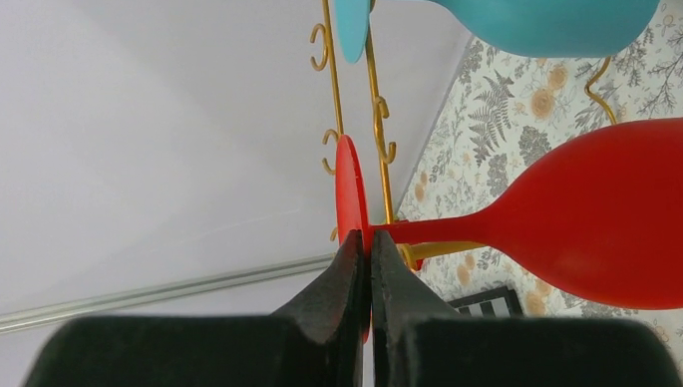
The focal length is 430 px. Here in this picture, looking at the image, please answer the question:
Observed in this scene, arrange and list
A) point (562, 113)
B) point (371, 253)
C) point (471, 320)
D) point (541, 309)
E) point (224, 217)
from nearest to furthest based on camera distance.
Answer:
point (471, 320) < point (371, 253) < point (562, 113) < point (541, 309) < point (224, 217)

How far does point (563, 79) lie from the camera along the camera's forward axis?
0.509 m

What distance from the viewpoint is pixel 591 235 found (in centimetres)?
14.2

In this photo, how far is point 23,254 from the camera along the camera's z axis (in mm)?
804

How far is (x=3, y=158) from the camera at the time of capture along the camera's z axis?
63.5 centimetres

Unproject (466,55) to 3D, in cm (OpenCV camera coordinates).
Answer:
(20.4, -22.6, 68.9)

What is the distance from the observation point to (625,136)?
153mm

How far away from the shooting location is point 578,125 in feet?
1.627

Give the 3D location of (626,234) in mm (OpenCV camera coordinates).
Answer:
(96, 14, 138)

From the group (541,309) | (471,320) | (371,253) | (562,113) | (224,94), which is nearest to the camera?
(471,320)

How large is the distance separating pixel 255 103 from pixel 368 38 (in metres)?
0.479

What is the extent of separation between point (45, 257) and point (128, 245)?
136 mm

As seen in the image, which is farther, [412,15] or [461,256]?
[461,256]

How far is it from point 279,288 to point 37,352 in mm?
506

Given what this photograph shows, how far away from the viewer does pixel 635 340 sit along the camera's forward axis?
31mm

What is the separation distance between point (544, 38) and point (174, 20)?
0.464m

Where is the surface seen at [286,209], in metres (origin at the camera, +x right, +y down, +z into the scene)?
(-0.113, 0.034, 0.918)

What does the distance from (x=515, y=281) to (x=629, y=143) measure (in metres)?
0.543

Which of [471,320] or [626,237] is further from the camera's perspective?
[626,237]

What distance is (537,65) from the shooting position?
0.545 metres

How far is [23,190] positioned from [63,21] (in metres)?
0.310

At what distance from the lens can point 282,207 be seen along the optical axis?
2.989 feet

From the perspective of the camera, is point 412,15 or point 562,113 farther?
point 412,15
